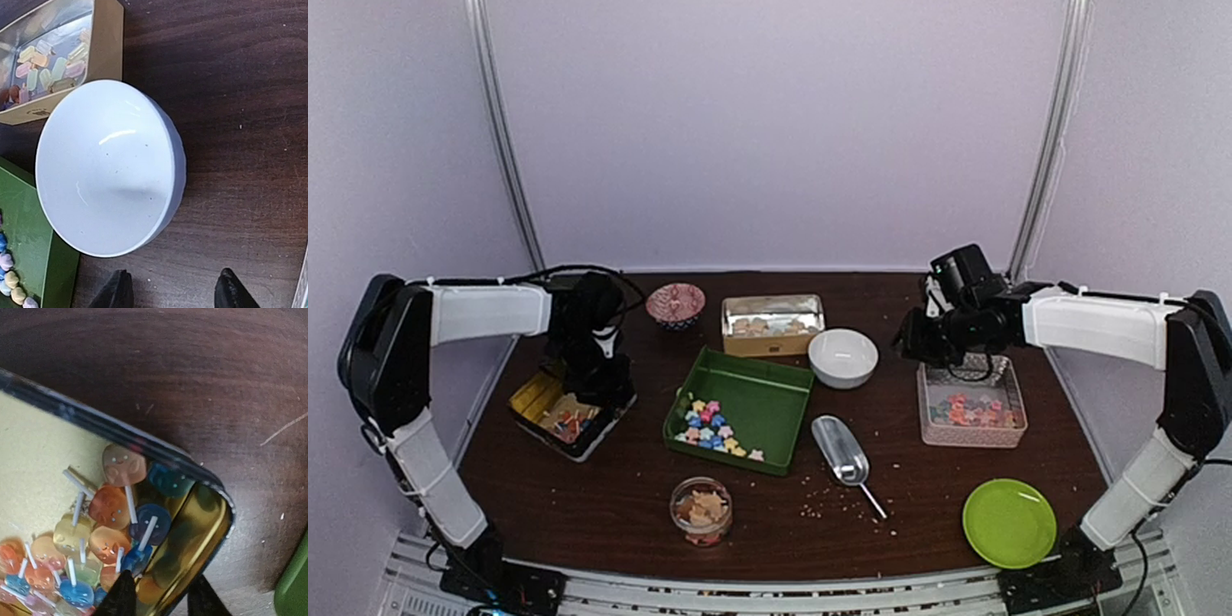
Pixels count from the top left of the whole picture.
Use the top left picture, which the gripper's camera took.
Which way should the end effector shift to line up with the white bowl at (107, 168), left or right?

left

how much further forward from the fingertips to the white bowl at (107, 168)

about 118 millimetres

